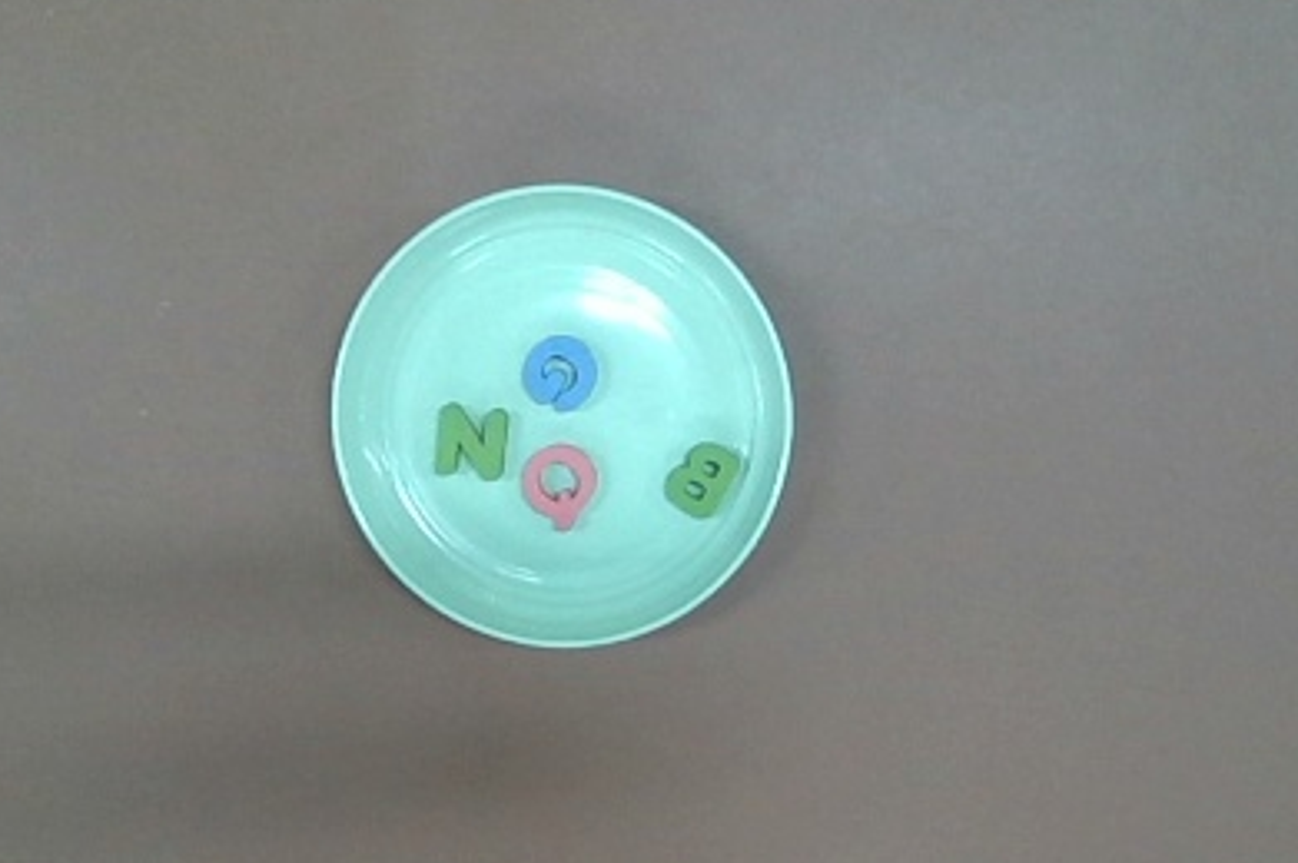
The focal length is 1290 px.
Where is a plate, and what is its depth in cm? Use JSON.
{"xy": [559, 373], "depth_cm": 56.9}
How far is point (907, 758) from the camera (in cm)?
60.4
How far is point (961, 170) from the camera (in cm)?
55.2
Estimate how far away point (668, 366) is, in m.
0.569
